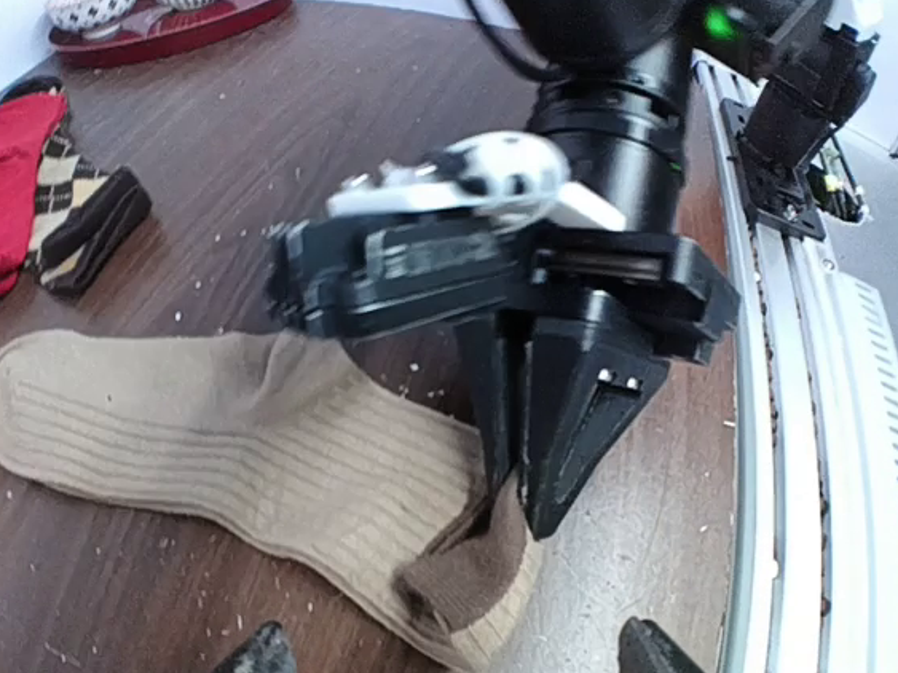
Query: If you slide a sheet of paper up over the printed photo from its bottom edge, which of the tan sock at column 262, row 436 or the red sock at column 24, row 125 gets hidden first?
Result: The tan sock.
Query: Which way, right or left in the camera view, would the red sock at column 24, row 125 need to slide to close the horizontal gap with the tan sock at column 262, row 436?
Result: Right.
Query: If the gripper's shell got scuffed by the red sock at column 24, row 125, which side, left or right in the camera's view, would the scuff least likely be on?
Result: Right.
